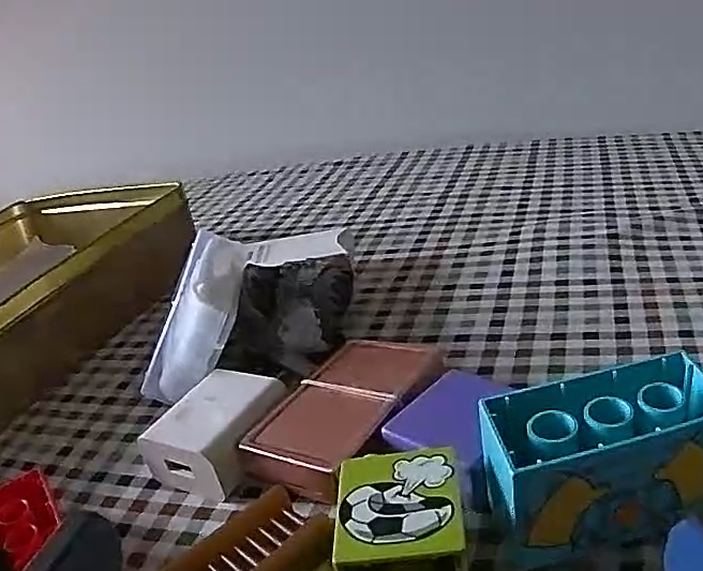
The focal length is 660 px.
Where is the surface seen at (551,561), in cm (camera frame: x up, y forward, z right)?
(-7.2, 15.5, 5.1)

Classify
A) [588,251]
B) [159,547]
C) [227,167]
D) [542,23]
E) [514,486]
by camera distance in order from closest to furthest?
[514,486], [159,547], [588,251], [542,23], [227,167]

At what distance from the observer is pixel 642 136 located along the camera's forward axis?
49.2cm

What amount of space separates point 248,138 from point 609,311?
41.5 centimetres

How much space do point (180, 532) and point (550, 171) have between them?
35.5cm

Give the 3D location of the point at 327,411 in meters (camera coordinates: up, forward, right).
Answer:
(-0.042, 0.215, -0.008)

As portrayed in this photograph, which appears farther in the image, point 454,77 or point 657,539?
point 454,77

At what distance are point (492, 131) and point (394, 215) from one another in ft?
0.563

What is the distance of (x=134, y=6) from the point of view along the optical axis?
0.562 meters

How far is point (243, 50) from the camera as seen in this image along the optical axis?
559mm

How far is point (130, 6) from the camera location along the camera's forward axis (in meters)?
0.562

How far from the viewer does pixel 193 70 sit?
22.75 inches

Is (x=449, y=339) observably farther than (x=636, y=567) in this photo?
Yes

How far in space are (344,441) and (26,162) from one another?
0.626m

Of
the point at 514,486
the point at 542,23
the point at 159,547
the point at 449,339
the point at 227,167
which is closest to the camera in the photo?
the point at 514,486

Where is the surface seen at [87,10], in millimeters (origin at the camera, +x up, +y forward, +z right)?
(273, 573, -262)

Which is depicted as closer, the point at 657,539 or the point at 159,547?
the point at 657,539

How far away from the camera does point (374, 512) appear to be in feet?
0.500

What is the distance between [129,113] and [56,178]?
130 mm

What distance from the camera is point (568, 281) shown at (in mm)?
298

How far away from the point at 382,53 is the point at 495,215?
0.715ft

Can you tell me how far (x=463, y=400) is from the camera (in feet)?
0.667

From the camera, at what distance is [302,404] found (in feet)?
0.730
